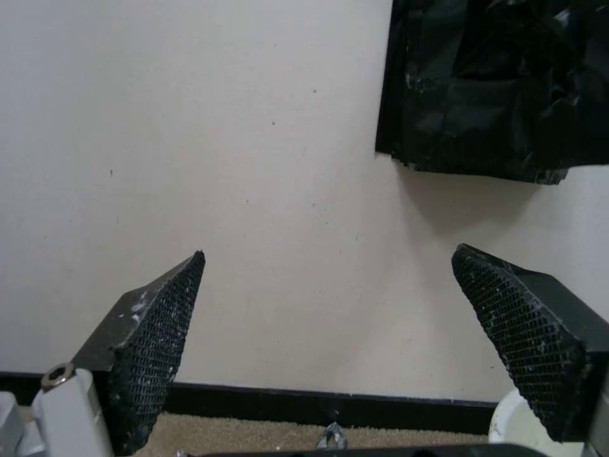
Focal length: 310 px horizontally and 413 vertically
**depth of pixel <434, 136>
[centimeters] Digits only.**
43.4

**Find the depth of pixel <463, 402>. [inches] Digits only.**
23.7

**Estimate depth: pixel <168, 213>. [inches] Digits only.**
20.3

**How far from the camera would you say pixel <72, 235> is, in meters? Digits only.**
0.522

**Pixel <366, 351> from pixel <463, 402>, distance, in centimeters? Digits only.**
21.1

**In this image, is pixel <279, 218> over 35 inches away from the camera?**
no

